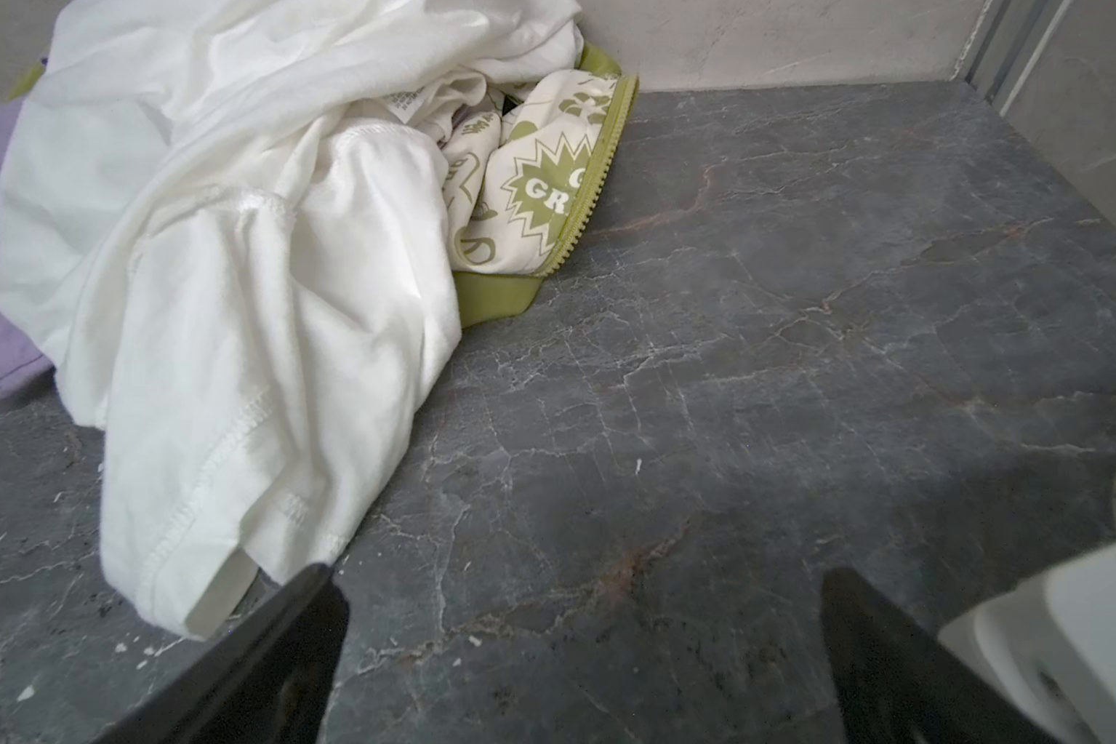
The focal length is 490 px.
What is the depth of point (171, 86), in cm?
23.0
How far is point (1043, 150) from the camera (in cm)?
33.5
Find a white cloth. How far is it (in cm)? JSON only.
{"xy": [220, 273], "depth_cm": 15.7}
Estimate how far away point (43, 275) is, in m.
0.202
